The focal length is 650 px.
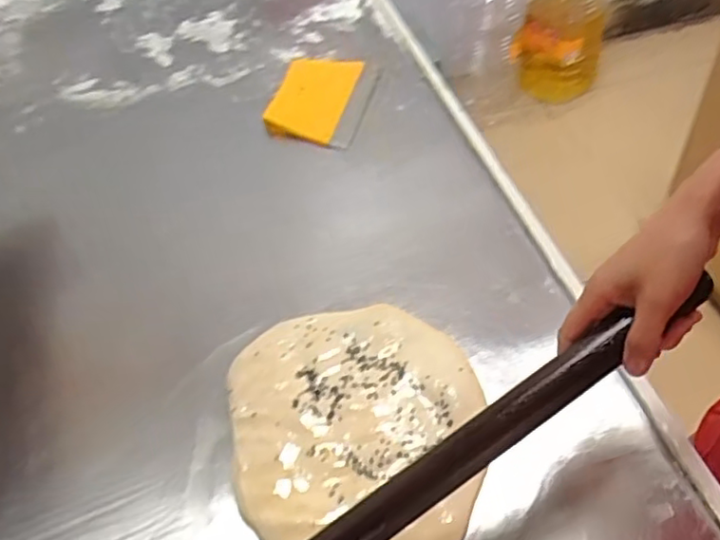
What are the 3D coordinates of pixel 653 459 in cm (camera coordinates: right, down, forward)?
(25.1, 16.3, 51.8)

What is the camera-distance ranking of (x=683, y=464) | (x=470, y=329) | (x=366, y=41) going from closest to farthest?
1. (x=683, y=464)
2. (x=470, y=329)
3. (x=366, y=41)

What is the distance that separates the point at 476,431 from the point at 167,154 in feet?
2.008

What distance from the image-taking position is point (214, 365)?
0.638m

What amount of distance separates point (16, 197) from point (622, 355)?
2.646 feet

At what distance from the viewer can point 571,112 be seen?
2.125m

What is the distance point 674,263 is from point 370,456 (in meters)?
0.284

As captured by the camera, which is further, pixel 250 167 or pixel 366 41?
pixel 366 41

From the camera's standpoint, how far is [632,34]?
7.166 ft

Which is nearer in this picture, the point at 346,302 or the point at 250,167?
the point at 346,302

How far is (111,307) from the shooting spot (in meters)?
0.875

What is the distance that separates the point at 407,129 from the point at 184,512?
21.97 inches

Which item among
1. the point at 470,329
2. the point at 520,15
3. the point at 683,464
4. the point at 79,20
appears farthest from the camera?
the point at 520,15

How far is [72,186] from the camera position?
0.905 metres

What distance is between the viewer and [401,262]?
2.335ft

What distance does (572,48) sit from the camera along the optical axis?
79.96 inches

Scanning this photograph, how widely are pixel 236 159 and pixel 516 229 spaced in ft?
1.213

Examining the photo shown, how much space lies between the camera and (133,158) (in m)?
0.895

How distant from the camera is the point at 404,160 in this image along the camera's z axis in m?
0.845

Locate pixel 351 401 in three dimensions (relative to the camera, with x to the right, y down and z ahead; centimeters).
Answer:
(-0.6, 12.2, 57.5)

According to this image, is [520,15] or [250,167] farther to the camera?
[520,15]

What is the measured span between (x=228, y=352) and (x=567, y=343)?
33.6 cm

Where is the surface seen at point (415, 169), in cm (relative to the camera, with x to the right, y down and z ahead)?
(7.3, -12.1, 83.5)
